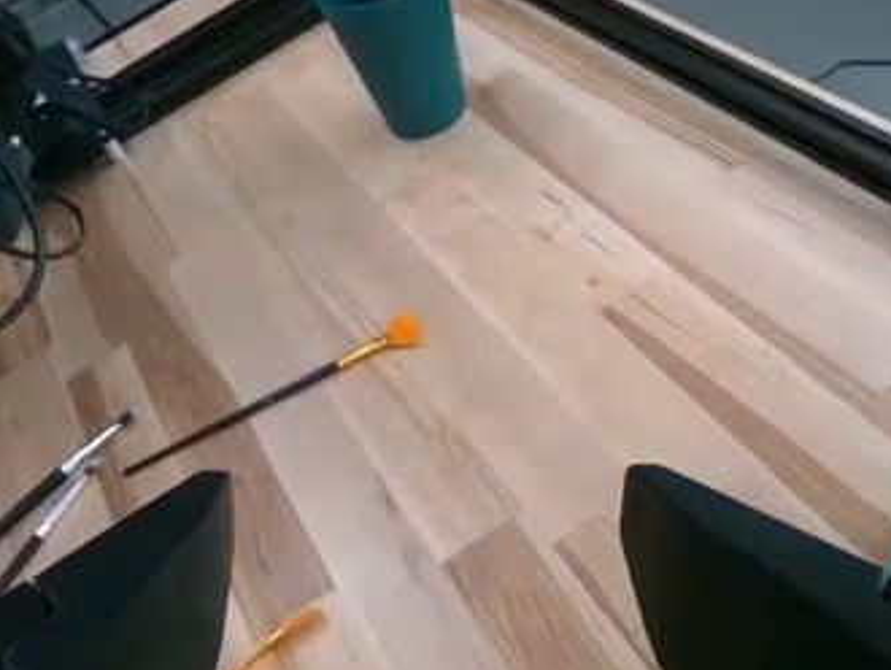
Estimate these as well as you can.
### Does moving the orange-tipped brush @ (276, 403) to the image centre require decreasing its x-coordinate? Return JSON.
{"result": "no"}

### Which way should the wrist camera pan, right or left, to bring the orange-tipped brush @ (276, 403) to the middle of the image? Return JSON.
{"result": "left"}

